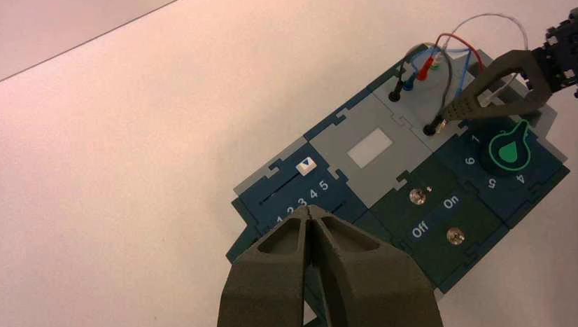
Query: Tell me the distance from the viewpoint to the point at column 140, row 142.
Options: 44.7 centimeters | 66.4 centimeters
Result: 44.7 centimeters
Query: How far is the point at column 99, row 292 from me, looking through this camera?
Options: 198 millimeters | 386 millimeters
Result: 386 millimeters
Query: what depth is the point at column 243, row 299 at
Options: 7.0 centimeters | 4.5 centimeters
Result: 7.0 centimeters
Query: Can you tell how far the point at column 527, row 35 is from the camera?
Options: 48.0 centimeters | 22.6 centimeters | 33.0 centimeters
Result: 48.0 centimeters
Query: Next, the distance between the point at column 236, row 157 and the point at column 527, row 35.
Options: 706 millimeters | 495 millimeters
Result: 495 millimeters
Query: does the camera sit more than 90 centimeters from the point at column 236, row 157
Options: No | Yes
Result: No
